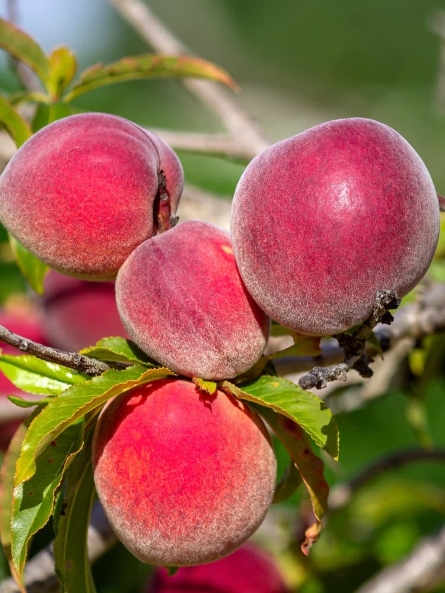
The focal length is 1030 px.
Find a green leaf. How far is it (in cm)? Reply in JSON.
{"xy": [146, 72], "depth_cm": 41.0}
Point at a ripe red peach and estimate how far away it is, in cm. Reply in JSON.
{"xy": [334, 223], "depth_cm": 29.6}
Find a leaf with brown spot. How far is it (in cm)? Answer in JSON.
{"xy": [304, 468], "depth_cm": 32.5}
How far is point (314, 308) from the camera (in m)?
0.305
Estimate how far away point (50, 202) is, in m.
0.322
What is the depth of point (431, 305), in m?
0.441
